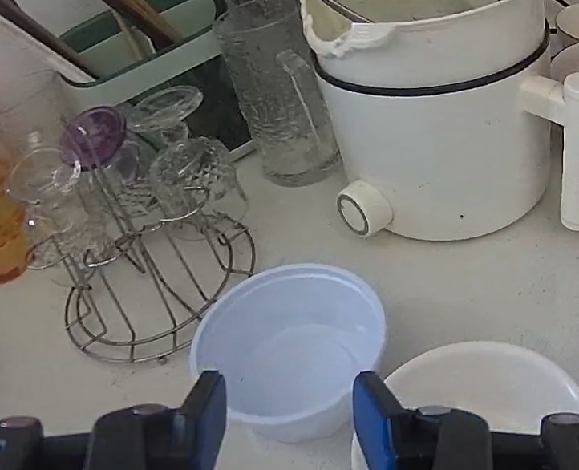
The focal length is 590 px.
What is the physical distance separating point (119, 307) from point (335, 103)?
238mm

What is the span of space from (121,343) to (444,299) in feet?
0.774

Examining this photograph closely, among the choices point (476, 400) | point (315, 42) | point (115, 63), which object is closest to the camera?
point (476, 400)

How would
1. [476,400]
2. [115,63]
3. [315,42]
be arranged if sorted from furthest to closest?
1. [115,63]
2. [315,42]
3. [476,400]

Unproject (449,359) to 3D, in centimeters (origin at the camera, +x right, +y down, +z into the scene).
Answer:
(8.4, 6.6, 30.1)

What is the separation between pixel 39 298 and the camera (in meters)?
0.513

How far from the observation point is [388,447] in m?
0.094

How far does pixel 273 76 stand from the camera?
46.1 centimetres

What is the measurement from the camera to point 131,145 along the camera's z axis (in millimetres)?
438

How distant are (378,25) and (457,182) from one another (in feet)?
0.403

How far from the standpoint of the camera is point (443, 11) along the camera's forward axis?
0.342 metres

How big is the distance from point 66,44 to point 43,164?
0.469 feet

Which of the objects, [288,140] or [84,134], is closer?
[84,134]

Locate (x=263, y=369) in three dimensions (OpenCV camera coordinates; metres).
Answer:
(-0.017, 0.089, 0.386)

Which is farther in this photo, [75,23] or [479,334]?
[75,23]

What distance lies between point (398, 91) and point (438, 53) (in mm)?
36

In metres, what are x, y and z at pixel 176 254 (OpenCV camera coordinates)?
(-0.095, 0.016, 0.494)

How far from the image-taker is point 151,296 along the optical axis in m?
0.469

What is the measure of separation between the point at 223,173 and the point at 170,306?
0.111 m

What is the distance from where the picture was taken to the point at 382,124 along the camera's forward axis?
14.61 inches

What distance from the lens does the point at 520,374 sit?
0.944 feet

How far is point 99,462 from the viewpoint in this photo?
0.245 feet

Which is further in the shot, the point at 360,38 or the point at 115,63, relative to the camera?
the point at 115,63
